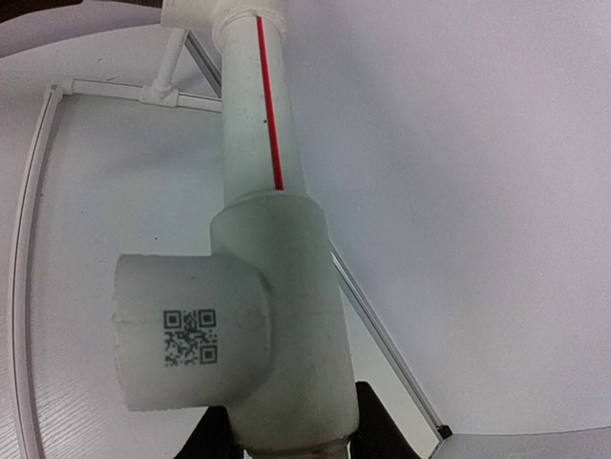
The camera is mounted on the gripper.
I'm trying to figure out how much farther back the spot at (52, 78) is than the spot at (201, 426). Any idea?
1: 0.368 meters 2: 0.796 meters

1

I need to know: is the spot at (412, 17) over 0.2 meters from the camera?
1: Yes 2: No

1

Depth reading at the spot at (275, 442)?
1: 0.061 meters 2: 0.581 meters 3: 0.274 meters 4: 0.129 meters

1

How far apart are the spot at (201, 426) and the spot at (65, 89) in real space, point to point?
1: 0.286 meters 2: 0.411 meters 3: 0.589 meters 4: 0.200 meters

3

the depth at the spot at (410, 98)?
1: 1.246 meters 2: 0.589 meters 3: 0.405 meters 4: 0.857 meters

3

distance the spot at (485, 262) and the spot at (410, 98)
1: 0.141 meters 2: 0.252 meters

2

How far do you reckon the spot at (52, 78) is from the spot at (275, 442)?
1: 1.388 meters 2: 0.660 meters 3: 2.919 meters

2

